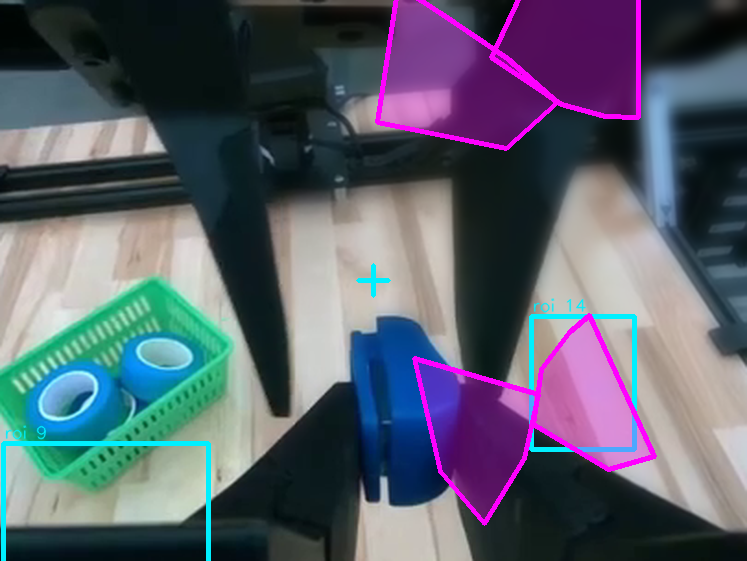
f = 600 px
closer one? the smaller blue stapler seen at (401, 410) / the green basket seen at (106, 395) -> The smaller blue stapler
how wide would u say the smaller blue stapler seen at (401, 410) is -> About 16 mm
